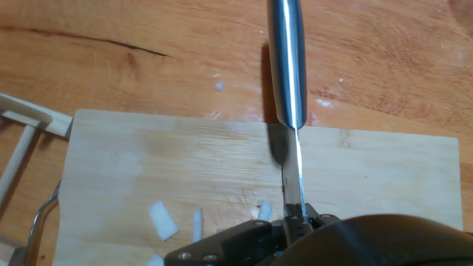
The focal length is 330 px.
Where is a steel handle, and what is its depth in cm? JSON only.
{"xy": [284, 14], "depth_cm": 19.5}
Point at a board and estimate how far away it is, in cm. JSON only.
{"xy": [193, 162], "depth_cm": 28.3}
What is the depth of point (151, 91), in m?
0.319
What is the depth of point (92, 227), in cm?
27.6
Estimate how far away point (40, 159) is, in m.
0.312
